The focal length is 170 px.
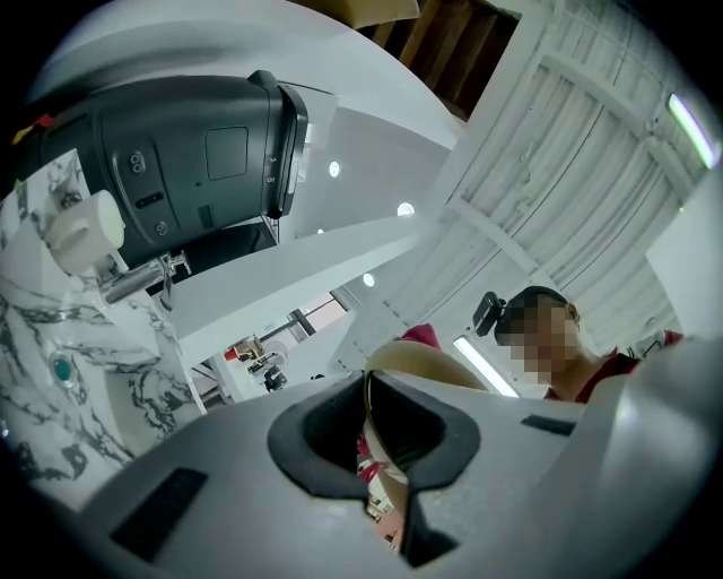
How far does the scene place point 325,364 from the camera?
438.9cm

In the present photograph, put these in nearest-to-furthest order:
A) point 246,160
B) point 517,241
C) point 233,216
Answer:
point 246,160 < point 233,216 < point 517,241

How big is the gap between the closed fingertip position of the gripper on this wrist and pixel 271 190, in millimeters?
713

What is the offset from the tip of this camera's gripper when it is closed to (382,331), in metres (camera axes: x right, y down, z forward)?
(0.366, 0.824, 3.129)

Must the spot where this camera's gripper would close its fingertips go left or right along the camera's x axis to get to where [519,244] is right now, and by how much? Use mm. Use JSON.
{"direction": "right", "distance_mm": 1460}

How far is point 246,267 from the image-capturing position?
0.604 m

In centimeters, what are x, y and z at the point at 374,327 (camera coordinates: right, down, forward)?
(22.8, 81.8, 337.1)

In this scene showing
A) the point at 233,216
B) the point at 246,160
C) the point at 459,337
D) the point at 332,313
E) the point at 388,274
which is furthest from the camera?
the point at 332,313

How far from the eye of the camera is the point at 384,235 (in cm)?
107.5

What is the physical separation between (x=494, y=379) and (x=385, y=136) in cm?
442.7

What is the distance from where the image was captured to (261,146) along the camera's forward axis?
389mm

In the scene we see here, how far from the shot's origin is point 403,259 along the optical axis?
2.303 metres

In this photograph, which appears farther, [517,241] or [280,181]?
[517,241]

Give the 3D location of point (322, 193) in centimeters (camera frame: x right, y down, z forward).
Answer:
(-113.1, -259.0, 435.4)

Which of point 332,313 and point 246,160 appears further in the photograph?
point 332,313

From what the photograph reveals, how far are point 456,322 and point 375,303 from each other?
4.667 feet

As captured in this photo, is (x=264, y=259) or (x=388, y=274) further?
(x=388, y=274)

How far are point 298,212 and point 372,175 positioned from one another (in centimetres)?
299.1

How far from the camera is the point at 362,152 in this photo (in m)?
3.067

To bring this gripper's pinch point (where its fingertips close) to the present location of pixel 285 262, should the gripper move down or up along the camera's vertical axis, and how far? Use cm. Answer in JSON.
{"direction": "up", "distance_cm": 15.4}

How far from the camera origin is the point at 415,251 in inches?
83.96

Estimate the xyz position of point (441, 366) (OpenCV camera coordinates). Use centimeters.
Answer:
(6.9, 7.1, 13.5)

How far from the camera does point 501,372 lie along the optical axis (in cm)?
181.8

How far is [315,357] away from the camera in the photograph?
4.409 meters

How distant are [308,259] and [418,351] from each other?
0.684 metres

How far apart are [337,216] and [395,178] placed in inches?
77.40

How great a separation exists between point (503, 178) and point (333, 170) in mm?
3840
